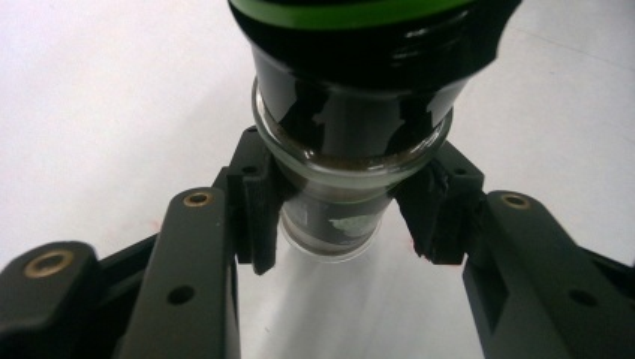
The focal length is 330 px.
how far apart point (532, 78) and point (222, 238)
[millimeters]
=> About 237 millimetres.
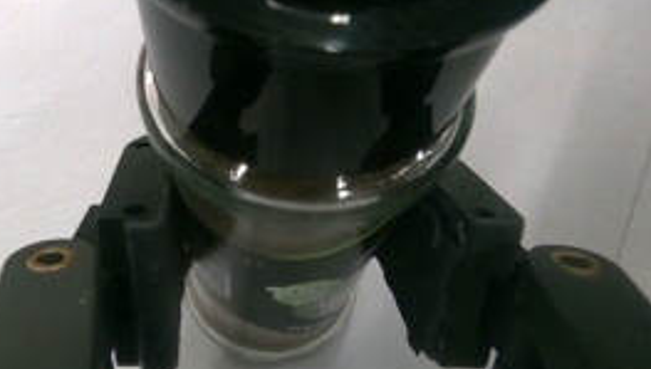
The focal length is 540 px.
how far apart point (553, 115) and point (563, 144)
[millimeters]
=> About 11 millimetres.
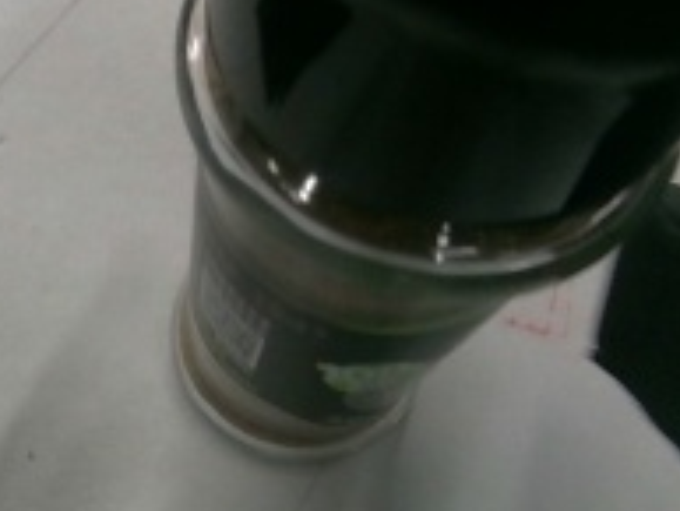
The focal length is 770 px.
how far apart point (156, 44) and point (459, 449)
[millimeters]
=> About 99 millimetres.
